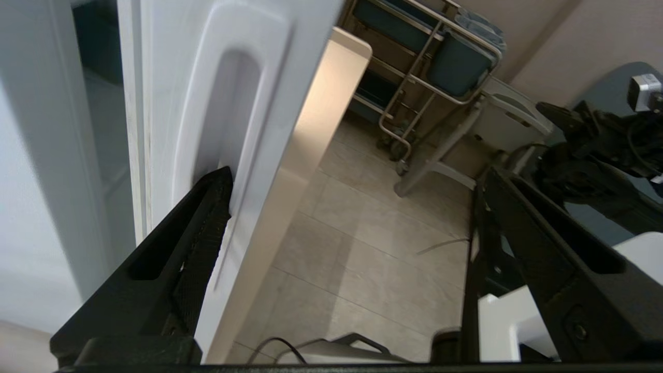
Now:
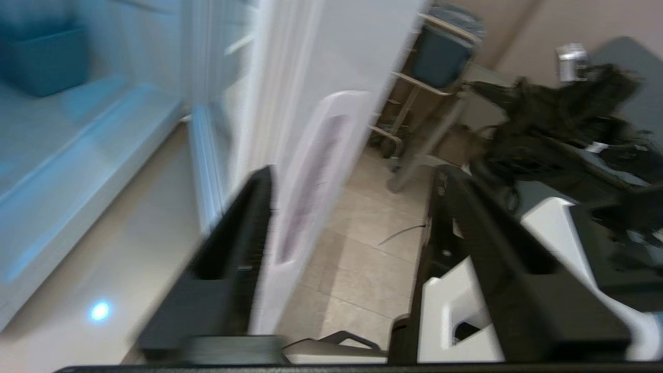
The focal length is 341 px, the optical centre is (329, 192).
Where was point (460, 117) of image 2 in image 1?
[473, 127]
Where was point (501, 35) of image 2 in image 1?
[520, 49]
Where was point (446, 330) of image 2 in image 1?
[515, 351]
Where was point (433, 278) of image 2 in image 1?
[489, 296]
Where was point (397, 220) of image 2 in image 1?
[402, 224]
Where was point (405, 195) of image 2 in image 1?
[411, 199]
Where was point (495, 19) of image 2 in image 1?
[516, 33]
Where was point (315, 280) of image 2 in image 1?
[323, 280]
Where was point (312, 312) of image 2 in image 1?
[319, 312]
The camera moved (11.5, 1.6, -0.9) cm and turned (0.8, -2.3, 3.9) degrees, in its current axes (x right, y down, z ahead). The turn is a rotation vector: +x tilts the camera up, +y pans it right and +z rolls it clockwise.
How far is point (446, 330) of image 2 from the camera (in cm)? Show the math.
In image 1: (515, 351)
Lens distortion: small
Corrected for the turn = (515, 351) rotated by (-0.8, 2.3, -3.9) degrees = (545, 347)
Shift in x = 545 - 446 = 99 px
Pixels from centre = 545 - 329 = 216 px
Depth = (focal length × move right - pixels from centre × move ahead) / shift = (341 × 11.5 - 216 × (-0.9)) / 99 = (3921.5 - (-194.4)) / 99 = 4115.9 / 99 = 41.6 cm
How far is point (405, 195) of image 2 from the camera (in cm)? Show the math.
In image 1: (411, 199)
Lens distortion: small
Corrected for the turn = (411, 199) rotated by (-0.8, 2.3, -3.9) degrees = (426, 198)
Shift in x = 426 - 405 = 21 px
Pixels from centre = 426 - 329 = 97 px
Depth = (focal length × move right - pixels from centre × move ahead) / shift = (341 × 11.5 - 97 × (-0.9)) / 21 = (3921.5 - (-87.3)) / 21 = 4008.8 / 21 = 190.9 cm
